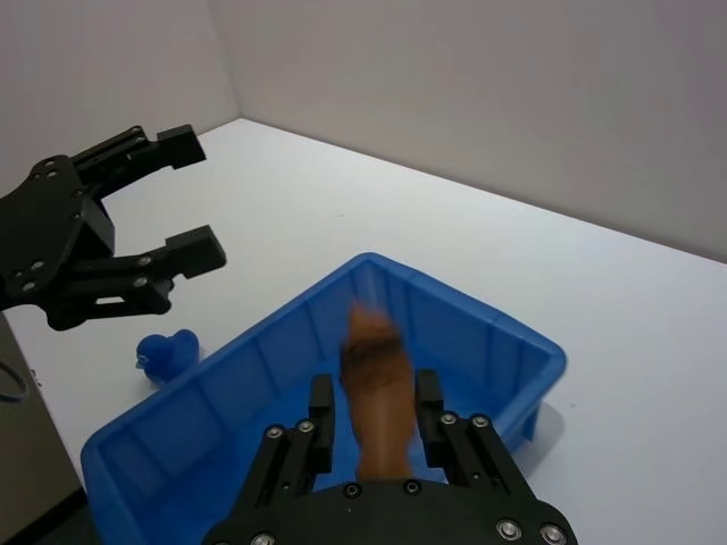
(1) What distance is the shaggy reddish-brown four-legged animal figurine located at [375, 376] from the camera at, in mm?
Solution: The depth is 168 mm.
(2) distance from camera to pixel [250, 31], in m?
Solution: Close to 0.745 m.
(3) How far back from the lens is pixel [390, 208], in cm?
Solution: Estimated at 55.3 cm.
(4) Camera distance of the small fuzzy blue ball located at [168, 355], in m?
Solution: About 0.369 m.
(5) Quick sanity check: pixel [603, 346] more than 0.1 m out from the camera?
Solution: yes
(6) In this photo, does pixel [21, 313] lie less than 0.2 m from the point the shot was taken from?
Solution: no
